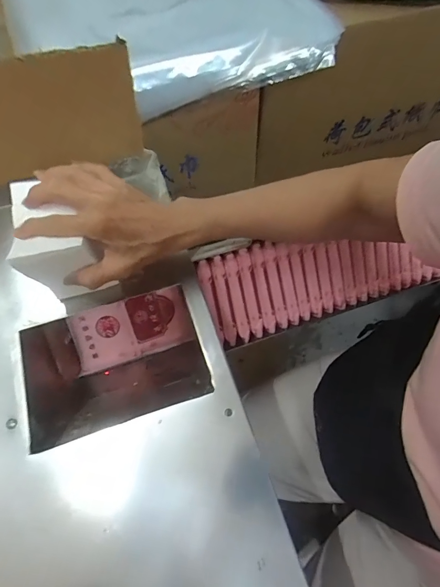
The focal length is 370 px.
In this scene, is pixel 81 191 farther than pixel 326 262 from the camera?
No

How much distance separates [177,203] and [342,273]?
248 mm

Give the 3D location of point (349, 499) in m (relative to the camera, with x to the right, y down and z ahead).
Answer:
(0.143, 0.226, 0.407)

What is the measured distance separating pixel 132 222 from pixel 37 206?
3.91 inches

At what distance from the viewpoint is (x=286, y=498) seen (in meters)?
0.51

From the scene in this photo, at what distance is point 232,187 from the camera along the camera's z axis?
2.337 ft

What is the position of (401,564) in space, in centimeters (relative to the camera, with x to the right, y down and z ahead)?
(20.4, 30.5, 41.8)

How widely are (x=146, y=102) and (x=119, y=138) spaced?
0.10 meters

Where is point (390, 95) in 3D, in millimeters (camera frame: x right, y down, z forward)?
(296, -343, 642)

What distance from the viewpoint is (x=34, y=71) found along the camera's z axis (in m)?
0.34

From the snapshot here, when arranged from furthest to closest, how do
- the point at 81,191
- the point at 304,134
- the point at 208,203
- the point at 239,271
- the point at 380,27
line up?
the point at 304,134 → the point at 380,27 → the point at 239,271 → the point at 208,203 → the point at 81,191

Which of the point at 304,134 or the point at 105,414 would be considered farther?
the point at 304,134

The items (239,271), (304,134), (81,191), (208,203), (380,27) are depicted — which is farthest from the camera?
(304,134)

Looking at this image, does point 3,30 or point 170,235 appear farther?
point 3,30

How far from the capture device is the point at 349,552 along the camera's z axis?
1.473 ft

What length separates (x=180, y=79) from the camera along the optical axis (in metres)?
0.50

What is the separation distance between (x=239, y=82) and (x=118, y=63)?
22.0 centimetres

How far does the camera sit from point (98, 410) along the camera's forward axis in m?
0.41

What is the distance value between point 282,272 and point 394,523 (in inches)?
11.75

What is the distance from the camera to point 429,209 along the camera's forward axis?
296 millimetres

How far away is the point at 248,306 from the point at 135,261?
0.18 metres

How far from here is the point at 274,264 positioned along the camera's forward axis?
1.572 feet

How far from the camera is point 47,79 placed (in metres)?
0.35
